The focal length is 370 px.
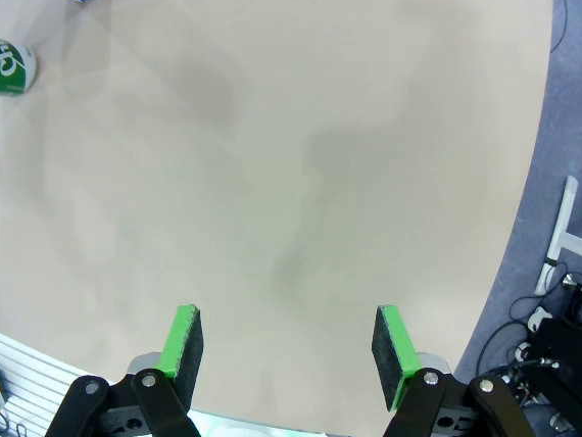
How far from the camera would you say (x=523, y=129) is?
31.0 centimetres

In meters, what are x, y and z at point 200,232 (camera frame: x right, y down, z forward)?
(-0.079, 0.012, 0.316)

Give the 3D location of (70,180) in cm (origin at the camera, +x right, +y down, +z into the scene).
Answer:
(-20.6, -3.8, 30.2)

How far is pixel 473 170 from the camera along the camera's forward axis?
0.316 meters

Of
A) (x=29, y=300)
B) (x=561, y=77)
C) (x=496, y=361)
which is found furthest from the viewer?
(x=496, y=361)

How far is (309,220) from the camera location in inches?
12.51

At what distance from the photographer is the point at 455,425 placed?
0.088 metres

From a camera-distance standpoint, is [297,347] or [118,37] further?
[297,347]

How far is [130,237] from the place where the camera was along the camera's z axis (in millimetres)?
314

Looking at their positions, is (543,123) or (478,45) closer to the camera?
(478,45)

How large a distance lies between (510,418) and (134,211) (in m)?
0.314

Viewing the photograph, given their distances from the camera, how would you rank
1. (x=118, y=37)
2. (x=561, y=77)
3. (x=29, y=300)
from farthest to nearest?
(x=561, y=77), (x=29, y=300), (x=118, y=37)

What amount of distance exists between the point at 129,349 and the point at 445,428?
0.333m

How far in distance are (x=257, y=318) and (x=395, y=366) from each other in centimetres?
24.3

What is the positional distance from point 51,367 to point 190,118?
479mm

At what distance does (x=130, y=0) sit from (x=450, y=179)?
1.115 feet

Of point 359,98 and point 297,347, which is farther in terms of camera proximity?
point 297,347

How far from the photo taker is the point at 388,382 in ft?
0.355

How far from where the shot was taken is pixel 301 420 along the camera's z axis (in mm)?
358

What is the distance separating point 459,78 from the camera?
299mm

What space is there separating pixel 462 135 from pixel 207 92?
0.754 ft

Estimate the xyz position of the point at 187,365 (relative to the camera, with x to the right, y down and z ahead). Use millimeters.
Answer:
(-33, 46, 108)

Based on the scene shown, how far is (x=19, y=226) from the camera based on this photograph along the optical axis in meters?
0.308
